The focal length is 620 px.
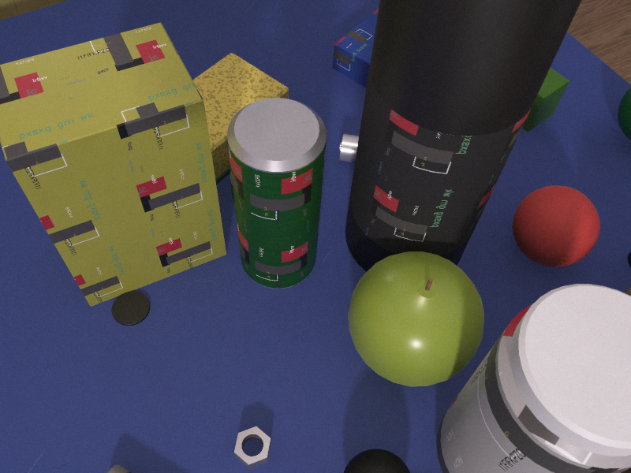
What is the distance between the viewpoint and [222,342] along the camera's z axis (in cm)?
40.2

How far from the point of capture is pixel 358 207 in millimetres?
397

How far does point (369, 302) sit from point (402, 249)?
55mm

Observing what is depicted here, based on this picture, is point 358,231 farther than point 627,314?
Yes

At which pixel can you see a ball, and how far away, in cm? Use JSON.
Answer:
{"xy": [556, 225], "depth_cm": 40.3}

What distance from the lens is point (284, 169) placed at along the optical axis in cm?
31.5

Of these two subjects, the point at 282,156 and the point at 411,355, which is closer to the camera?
the point at 282,156

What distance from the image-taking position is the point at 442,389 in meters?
0.391

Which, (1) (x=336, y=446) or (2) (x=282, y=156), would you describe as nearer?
(2) (x=282, y=156)

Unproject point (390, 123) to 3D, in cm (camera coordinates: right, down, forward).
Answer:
(3.9, -5.8, 31.6)

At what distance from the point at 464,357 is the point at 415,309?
0.139ft

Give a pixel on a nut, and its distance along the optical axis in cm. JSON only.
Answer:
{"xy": [247, 437], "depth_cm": 36.2}

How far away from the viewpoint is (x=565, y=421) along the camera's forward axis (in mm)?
230

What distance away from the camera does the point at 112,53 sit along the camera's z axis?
0.327 metres

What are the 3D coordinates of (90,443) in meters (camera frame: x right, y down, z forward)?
(-0.133, 0.122, 0.364)

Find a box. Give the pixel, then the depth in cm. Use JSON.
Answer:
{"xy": [114, 158], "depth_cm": 31.6}

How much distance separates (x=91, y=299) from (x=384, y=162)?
0.696 ft

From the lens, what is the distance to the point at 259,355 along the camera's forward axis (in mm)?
398

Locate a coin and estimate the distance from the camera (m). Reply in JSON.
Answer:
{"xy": [131, 308], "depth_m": 0.410}

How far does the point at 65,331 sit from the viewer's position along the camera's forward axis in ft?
1.317

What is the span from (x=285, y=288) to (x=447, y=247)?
113 millimetres
